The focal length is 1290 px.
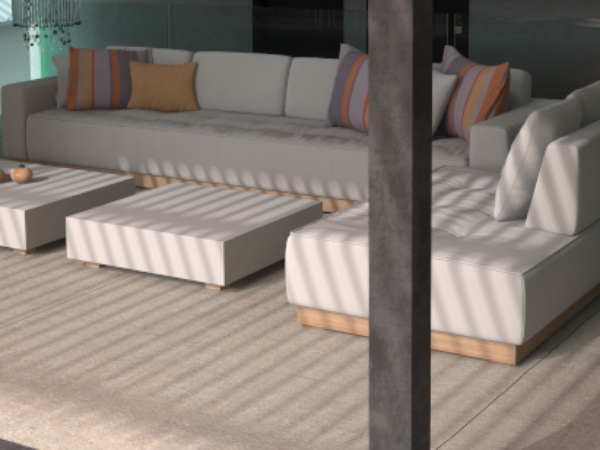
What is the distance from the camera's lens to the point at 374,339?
3.48 m

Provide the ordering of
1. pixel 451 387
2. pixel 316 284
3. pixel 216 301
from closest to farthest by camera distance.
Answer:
pixel 451 387 → pixel 316 284 → pixel 216 301

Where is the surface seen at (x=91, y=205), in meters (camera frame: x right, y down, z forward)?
(-1.09, -0.10, 6.70)

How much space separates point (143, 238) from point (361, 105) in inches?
75.8

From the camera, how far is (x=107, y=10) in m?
9.78

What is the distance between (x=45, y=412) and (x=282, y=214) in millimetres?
2015

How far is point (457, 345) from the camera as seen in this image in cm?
502

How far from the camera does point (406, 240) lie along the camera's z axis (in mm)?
3372

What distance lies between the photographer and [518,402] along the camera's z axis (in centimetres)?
461

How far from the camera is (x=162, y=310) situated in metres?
5.56

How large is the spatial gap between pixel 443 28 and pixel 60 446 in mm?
4987

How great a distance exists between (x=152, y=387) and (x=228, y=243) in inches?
45.7

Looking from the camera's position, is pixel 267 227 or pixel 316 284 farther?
pixel 267 227

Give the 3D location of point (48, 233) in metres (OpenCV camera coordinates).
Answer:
(-1.26, 0.04, 6.43)

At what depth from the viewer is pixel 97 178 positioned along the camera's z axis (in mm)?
6956

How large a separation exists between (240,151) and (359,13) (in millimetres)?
1839

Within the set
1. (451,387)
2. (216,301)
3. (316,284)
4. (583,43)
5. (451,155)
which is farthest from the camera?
(583,43)

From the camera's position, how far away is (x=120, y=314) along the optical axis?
550 cm

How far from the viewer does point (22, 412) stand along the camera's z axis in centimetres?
446

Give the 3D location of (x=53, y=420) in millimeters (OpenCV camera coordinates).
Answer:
(-836, 656, 4405)

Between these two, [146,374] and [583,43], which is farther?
[583,43]

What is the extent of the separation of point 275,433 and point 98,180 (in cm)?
292

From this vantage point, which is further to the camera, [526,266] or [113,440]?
[526,266]
